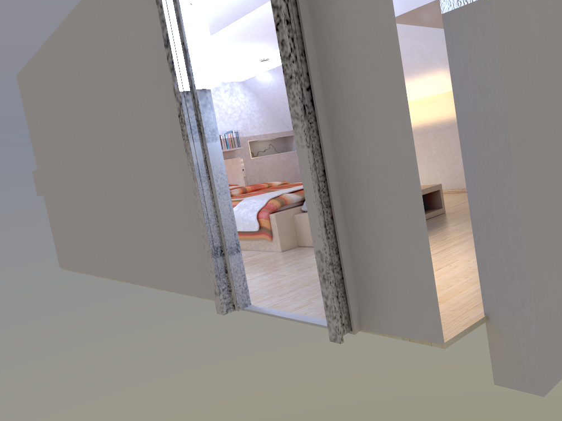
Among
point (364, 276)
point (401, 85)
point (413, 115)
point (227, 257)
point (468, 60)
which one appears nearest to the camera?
point (401, 85)

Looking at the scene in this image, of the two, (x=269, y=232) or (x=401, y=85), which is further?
(x=269, y=232)

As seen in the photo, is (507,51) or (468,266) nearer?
(507,51)

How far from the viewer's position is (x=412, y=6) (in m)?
5.41

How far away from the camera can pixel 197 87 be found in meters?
2.80

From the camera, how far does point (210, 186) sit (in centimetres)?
287

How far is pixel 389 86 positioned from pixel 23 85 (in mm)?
5307

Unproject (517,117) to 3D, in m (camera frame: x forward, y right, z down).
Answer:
(1.99, 0.96, -0.38)

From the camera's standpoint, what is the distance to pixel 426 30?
18.4ft

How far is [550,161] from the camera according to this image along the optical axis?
2167 millimetres

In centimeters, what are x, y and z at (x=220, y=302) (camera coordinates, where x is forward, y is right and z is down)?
(290, -36, 54)

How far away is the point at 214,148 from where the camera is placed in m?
2.86

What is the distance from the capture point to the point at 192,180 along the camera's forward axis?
9.40ft

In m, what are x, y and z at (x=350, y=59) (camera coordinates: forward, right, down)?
(2.02, 0.29, -0.62)

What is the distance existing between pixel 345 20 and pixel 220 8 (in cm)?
315

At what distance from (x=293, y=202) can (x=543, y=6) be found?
2.90 metres

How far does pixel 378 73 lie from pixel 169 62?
1.36 metres

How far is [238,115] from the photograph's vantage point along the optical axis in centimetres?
795

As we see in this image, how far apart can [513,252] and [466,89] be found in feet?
2.29

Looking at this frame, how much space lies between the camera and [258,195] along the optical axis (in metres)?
5.05

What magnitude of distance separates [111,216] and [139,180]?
810 mm

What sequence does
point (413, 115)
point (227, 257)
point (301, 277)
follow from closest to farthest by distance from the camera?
point (227, 257) → point (301, 277) → point (413, 115)
